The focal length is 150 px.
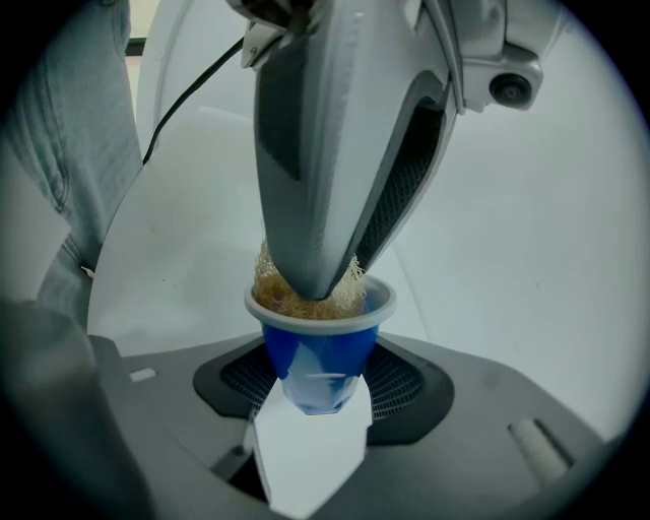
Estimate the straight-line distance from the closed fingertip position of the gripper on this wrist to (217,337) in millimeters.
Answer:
107

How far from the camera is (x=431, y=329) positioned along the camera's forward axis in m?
0.36

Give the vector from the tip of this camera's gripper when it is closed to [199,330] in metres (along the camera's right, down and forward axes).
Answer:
(-0.118, 0.022, 0.016)

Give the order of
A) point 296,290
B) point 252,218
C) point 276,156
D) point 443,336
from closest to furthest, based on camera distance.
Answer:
point 276,156
point 296,290
point 252,218
point 443,336

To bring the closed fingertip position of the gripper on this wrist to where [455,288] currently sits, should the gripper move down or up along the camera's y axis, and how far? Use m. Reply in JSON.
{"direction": "down", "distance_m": 0.030}

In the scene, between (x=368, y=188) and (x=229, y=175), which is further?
(x=229, y=175)

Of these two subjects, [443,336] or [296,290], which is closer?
[296,290]

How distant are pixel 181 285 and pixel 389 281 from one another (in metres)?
0.38

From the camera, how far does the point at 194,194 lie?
17.6cm

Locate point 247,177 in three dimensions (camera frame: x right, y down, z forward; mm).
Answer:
(-137, -144, 244)

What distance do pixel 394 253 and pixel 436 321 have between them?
22.9 centimetres

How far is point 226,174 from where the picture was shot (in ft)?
0.73

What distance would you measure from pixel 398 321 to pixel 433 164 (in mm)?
325

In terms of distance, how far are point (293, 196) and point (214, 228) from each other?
19.4 centimetres

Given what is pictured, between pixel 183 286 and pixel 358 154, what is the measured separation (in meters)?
0.20

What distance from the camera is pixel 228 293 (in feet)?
0.51

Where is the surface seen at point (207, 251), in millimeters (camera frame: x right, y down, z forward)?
(-140, -7, 161)

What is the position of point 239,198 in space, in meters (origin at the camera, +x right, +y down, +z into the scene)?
(-0.132, -0.092, 0.218)

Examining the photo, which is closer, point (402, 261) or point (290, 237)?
point (290, 237)

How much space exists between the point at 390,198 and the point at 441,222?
0.40 meters

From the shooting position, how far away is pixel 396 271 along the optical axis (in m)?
0.39

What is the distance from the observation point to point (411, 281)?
0.42 meters

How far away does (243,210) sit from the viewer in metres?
0.21

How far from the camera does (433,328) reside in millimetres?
353

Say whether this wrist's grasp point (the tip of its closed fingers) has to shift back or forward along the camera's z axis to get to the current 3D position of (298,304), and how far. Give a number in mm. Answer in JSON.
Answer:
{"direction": "back", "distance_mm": 42}

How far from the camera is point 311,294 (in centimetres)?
6.8

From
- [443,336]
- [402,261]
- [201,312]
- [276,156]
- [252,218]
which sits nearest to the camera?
[276,156]
